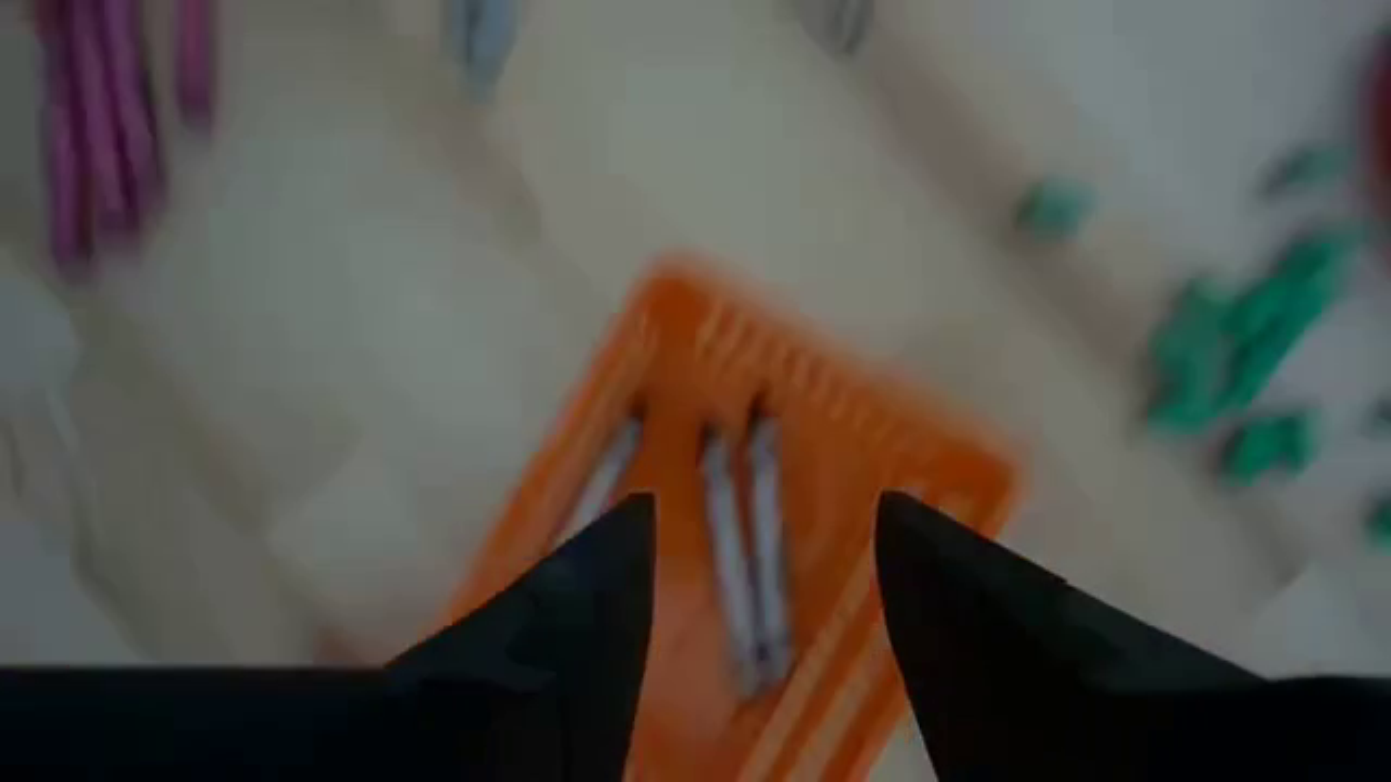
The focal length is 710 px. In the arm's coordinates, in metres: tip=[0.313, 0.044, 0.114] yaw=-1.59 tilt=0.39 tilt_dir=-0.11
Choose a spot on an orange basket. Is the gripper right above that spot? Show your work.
Orange basket: pixel (857, 459)
Where the gripper would land: (720, 463)
Offset right in the picture ~ 0.045 m
Offset up in the picture ~ 0.001 m
Picture right, in the arm's axes = (cos(yaw), sin(yaw)) = (cos(-1.59), sin(-1.59)) = (-0.019, -1.000)
Picture up, in the arm's axes = (-sin(yaw), cos(yaw)) = (1.000, -0.019)
Move = offset right * picture right + offset up * picture up = 0.045 * (-0.019, -1.000) + 0.001 * (1.000, -0.019) = (0.000, -0.045) m
New position = tip + move = (0.313, 0.044) + (0.000, -0.045) = (0.313, -0.001) m
Length of the move = sqrt(0.000**2 + (-0.045)**2) = 0.045 m
Lined up (within 0.02 m)? 0.045 >= 0.02, so no
